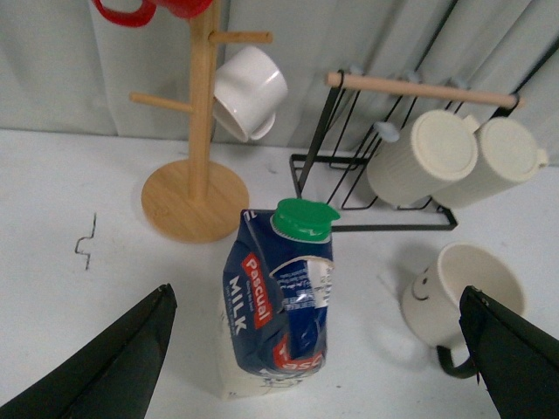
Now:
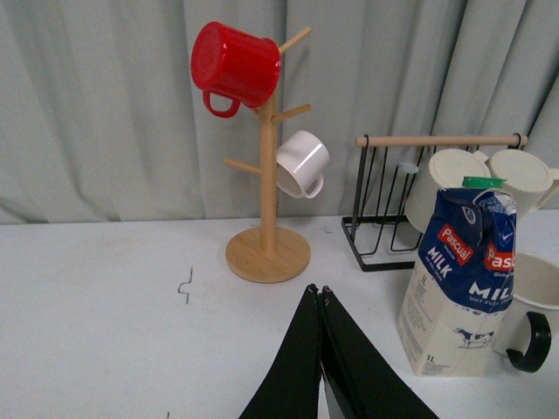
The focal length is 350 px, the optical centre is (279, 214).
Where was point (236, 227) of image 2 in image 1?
[158, 154]
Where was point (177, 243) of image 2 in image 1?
[76, 172]
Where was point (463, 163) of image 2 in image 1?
[450, 136]
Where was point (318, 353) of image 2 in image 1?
on the gripper
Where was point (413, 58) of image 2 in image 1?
out of view
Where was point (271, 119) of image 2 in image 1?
[208, 37]
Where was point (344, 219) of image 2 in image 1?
[294, 157]
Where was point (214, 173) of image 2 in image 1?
[125, 83]
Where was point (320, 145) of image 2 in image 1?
[275, 73]
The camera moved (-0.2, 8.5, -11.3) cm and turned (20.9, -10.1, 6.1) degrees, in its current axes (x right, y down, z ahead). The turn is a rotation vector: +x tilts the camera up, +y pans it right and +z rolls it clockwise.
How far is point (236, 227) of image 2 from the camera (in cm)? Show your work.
Same point in image 1: (158, 154)
Lens distortion: small
Without the rotation = (158, 154) rotated by (-20.9, 10.1, -6.1) degrees = (225, 293)
Parallax in y = 293 - 227 = 66 px
Pixels from centre = 293 - 214 = 79 px
Depth = (focal length · move down - pixels from centre · move ahead) / parallax = (350 · 8.5 - 79 · (-11.3)) / 66 = (2975 - (-892.7)) / 66 = 3867.7 / 66 = 58.6 cm
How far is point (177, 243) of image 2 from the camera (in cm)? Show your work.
Same point in image 1: (76, 172)
Lens distortion: small
Without the rotation = (76, 172) rotated by (-20.9, 10.1, -6.1) degrees = (150, 318)
Parallax in y = 318 - 243 = 75 px
Pixels from centre = 318 - 214 = 104 px
Depth = (focal length · move down - pixels from centre · move ahead) / parallax = (350 · 8.5 - 104 · (-11.3)) / 75 = (2975 - (-1175.2)) / 75 = 4150.2 / 75 = 55.3 cm
